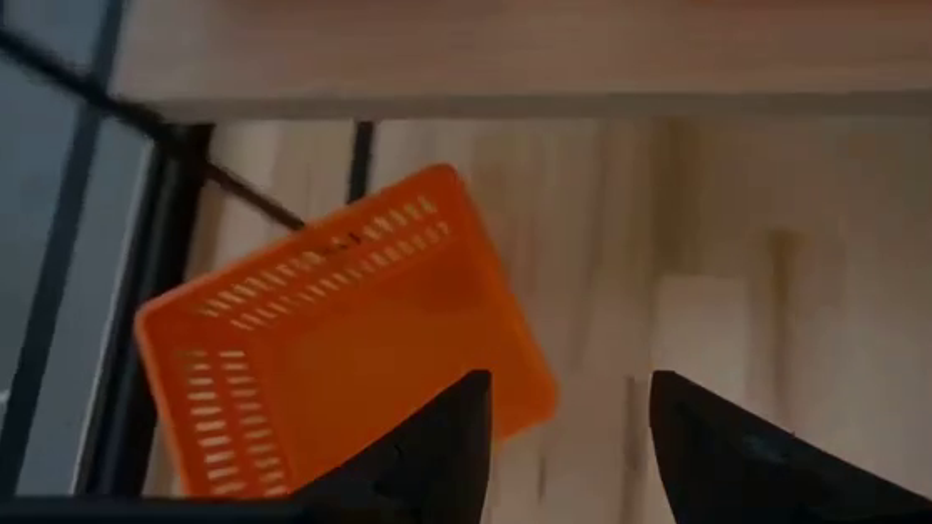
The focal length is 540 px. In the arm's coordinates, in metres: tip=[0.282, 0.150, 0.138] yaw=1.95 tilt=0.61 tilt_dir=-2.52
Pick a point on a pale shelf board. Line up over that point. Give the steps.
Pale shelf board: pixel (224, 59)
Spot straight below the gripper: (607, 421)
Error right in the picture ≈ -0.091 m
Error up in the picture ≈ 0.090 m
Picture right, in the arm's axes = (cos(yaw), sin(yaw)) = (cos(1.95), sin(1.95)) = (-0.370, 0.929)
Picture up, in the arm's axes = (-sin(yaw), cos(yaw)) = (-0.929, -0.370)
Move = error right × picture right + error up × picture up = -0.091 × (-0.370, 0.929) + 0.090 × (-0.929, -0.370) = (-0.050, -0.118) m
Goal = tip + move = (0.282, 0.150) + (-0.050, -0.118) = (0.232, 0.032) m
Length of the move = √((-0.050)² + (-0.118)²) = 0.128 m
Lined up to begin with (within 0.02 m)? 0.128 ≥ 0.02, so no
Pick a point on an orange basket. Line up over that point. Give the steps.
Orange basket: pixel (306, 344)
Spot straight below the gripper: (607, 421)
Error right in the picture ≈ -0.149 m
Error up in the picture ≈ 0.039 m
Picture right, in the arm's axes = (cos(yaw), sin(yaw)) = (cos(1.95), sin(1.95)) = (-0.370, 0.929)
Picture up, in the arm's axes = (-sin(yaw), cos(yaw)) = (-0.929, -0.370)
Move = error right × picture right + error up × picture up = -0.149 × (-0.370, 0.929) + 0.039 × (-0.929, -0.370) = (0.019, -0.153) m
Goal = tip + move = (0.282, 0.150) + (0.019, -0.153) = (0.301, -0.003) m
Length of the move = √(0.019² + (-0.153)²) = 0.154 m
Lined up to begin with (within 0.02 m)? 0.154 ≥ 0.02, so no
